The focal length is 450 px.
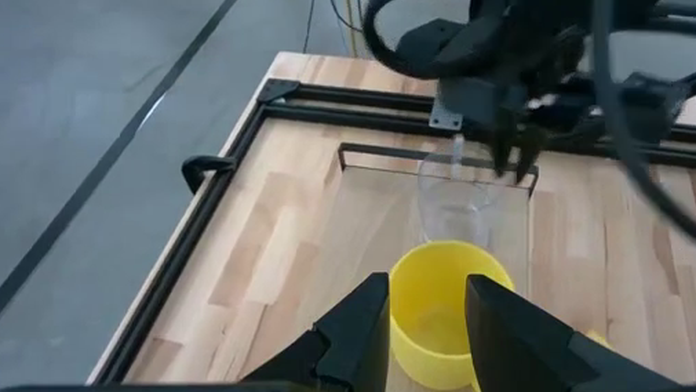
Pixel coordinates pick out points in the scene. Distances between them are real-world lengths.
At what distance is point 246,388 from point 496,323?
0.186 feet

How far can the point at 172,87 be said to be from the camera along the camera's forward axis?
94.00 inches

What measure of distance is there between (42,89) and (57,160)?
615mm

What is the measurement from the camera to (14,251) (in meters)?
1.825

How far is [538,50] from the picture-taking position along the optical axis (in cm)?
24.9

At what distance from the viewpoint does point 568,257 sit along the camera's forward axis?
551mm

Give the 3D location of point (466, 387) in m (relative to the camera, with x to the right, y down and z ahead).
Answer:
(0.092, 0.148, 0.333)

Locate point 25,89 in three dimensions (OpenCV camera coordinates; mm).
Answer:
(-1687, -559, 2516)

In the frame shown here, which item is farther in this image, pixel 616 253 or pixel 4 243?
pixel 4 243

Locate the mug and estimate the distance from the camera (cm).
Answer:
(447, 305), 36.3 cm

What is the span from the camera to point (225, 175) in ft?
2.276

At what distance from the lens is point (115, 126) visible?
2244mm

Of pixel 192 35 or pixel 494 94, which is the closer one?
pixel 494 94

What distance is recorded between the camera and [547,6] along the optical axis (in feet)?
0.788

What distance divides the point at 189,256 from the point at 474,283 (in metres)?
0.579

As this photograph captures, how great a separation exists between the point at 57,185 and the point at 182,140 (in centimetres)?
54.8

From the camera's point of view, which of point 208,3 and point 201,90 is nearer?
point 201,90

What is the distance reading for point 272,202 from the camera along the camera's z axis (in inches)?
26.11
